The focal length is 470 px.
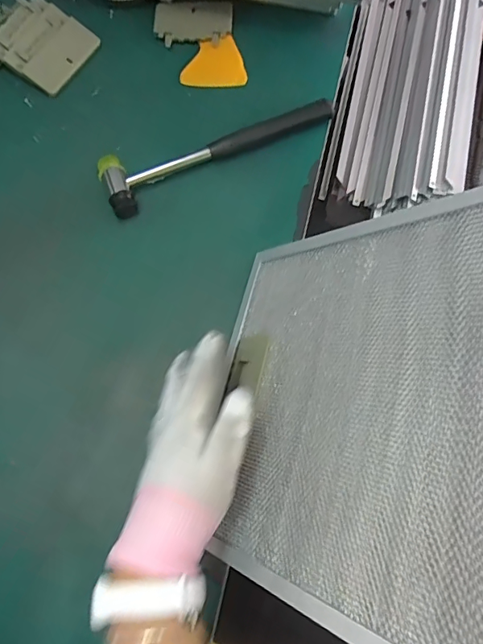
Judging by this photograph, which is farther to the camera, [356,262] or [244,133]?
[244,133]

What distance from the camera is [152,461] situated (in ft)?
1.058

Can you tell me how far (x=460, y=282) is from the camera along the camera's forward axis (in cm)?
26.3

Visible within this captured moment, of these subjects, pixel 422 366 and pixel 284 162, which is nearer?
pixel 422 366

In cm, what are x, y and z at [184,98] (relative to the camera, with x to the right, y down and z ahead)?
(-6.1, -24.2, 50.8)

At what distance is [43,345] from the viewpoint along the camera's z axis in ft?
1.483

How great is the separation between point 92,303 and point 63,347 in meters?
0.051

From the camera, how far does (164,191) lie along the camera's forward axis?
0.470m

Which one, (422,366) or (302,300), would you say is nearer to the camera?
(422,366)

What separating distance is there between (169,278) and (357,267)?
7.97 inches

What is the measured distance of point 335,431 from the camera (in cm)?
30.8

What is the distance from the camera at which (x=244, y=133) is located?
474mm

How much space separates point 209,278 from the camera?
460 millimetres

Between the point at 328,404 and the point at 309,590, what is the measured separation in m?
0.113

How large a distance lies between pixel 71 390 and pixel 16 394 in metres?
0.049

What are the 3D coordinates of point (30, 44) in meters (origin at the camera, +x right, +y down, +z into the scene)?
(-0.226, -0.297, 0.502)

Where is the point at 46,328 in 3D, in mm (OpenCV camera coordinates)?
(-190, 7, 456)

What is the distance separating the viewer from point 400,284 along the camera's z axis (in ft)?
0.981

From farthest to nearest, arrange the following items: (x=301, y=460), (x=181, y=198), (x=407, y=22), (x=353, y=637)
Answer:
(x=407, y=22) > (x=181, y=198) > (x=301, y=460) > (x=353, y=637)

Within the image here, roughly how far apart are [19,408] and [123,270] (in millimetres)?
161

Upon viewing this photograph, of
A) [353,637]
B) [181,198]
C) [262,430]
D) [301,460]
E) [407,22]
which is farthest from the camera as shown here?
[407,22]

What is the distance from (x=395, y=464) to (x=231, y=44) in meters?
0.469

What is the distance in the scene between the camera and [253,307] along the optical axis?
1.401ft
